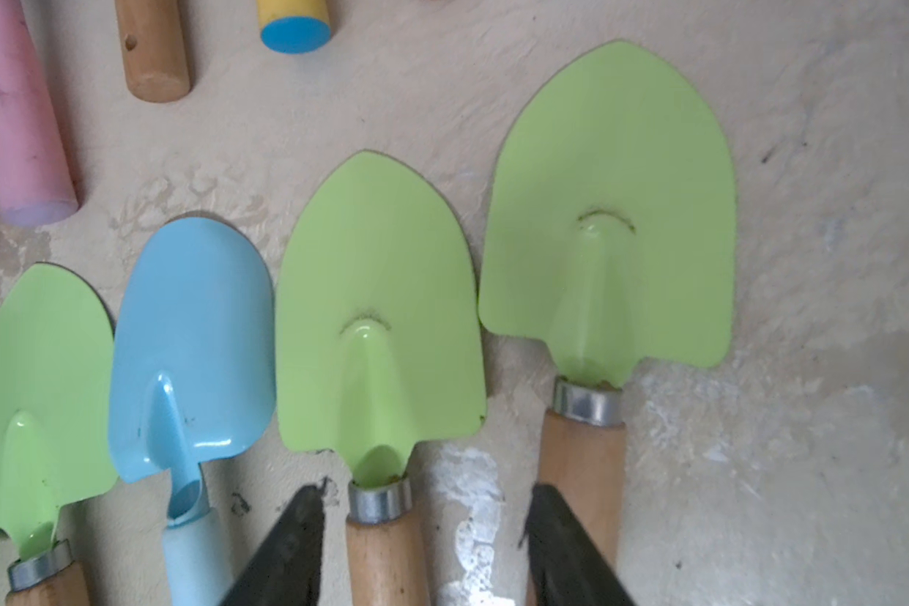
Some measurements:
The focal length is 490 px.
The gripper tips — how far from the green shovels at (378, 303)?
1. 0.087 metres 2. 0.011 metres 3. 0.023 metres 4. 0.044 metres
1. 0.087 metres
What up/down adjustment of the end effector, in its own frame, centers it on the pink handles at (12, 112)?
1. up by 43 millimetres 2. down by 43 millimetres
1. up by 43 millimetres
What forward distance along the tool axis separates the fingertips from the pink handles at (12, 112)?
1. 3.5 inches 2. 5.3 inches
2. 5.3 inches
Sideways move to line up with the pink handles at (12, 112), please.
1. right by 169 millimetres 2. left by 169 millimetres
2. left by 169 millimetres
